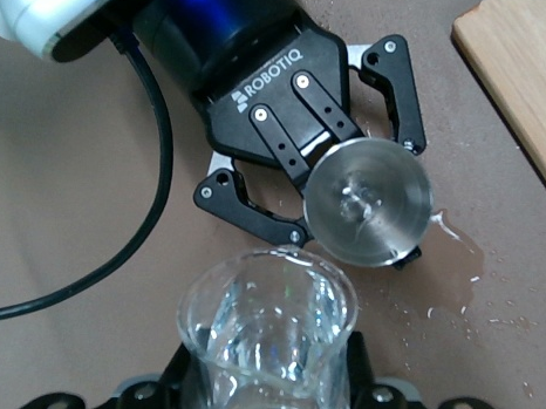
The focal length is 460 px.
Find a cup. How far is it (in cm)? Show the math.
Pixel: (266, 320)
Endpoints: (197, 358), (345, 358)
Size in the image = 345 - 197 = 148 px
True size ~ 4.4 cm
Depth = focal length * true size / size in the image = 460 * 4.4 / 148 = 13.7 cm
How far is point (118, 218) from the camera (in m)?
0.332
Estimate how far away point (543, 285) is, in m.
0.256
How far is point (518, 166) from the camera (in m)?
0.262
